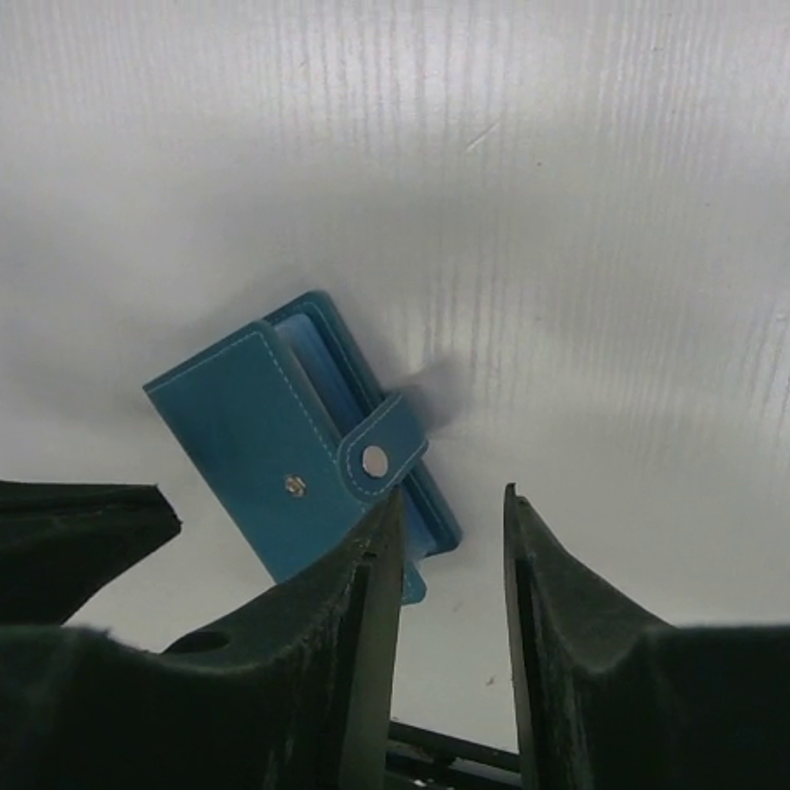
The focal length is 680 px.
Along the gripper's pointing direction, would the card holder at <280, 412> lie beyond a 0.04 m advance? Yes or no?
yes
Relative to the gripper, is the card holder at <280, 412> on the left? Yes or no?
yes
